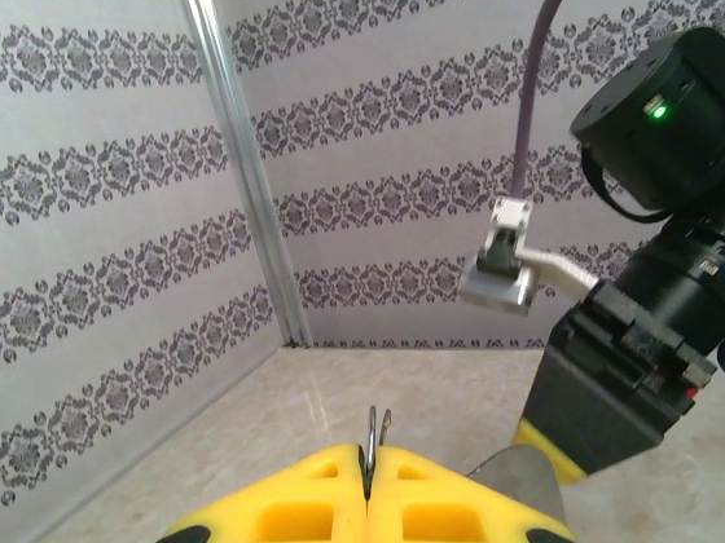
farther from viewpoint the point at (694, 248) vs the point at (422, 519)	point at (694, 248)
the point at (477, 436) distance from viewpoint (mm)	503
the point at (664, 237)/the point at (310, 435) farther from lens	point at (310, 435)
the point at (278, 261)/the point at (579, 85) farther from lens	point at (278, 261)
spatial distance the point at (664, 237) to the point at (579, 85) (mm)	425
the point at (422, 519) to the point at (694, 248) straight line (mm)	219
